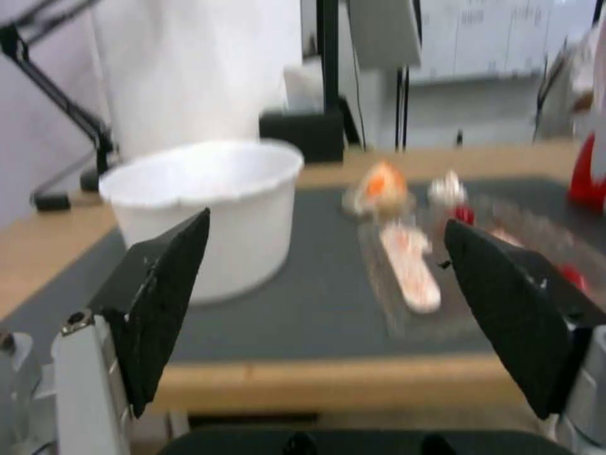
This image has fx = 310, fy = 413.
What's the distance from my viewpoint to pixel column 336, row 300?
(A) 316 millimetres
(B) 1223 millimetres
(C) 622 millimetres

(A)

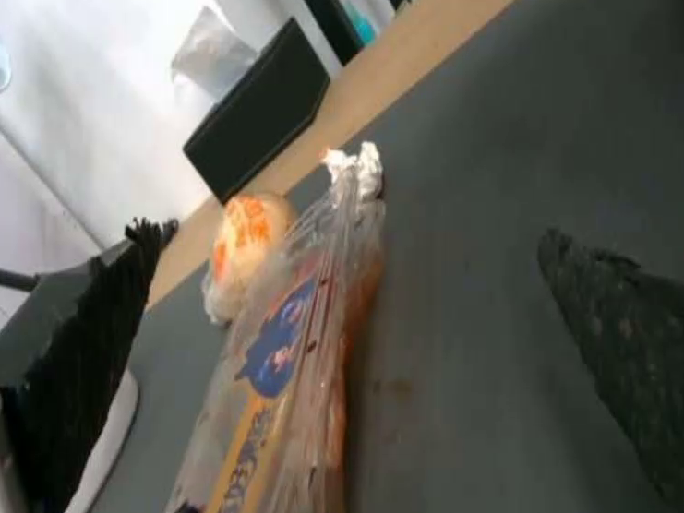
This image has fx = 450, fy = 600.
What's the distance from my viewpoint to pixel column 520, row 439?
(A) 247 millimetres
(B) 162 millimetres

(B)

